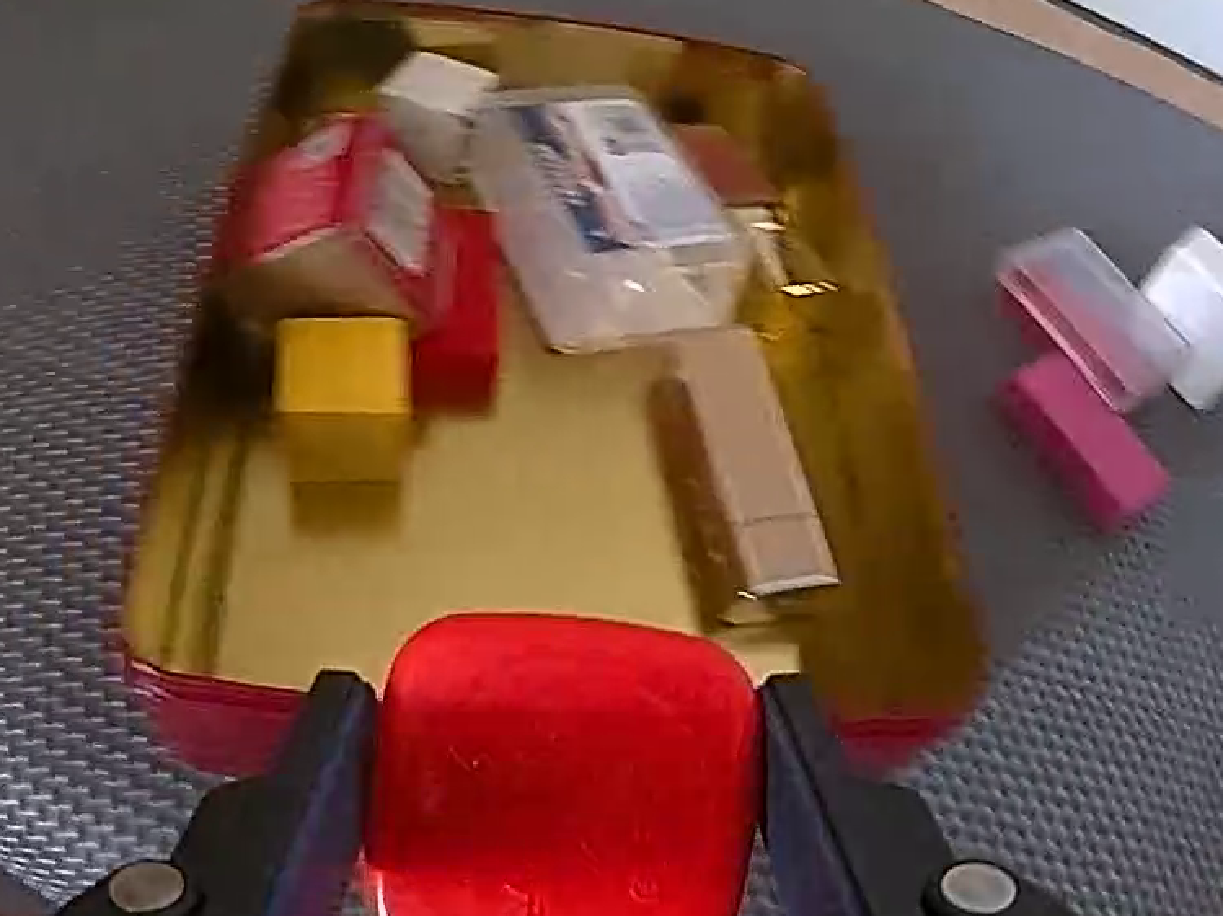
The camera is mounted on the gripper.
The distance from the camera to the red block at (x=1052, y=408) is 293 mm.
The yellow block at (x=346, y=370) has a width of 32 mm.
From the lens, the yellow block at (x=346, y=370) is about 236 mm away.
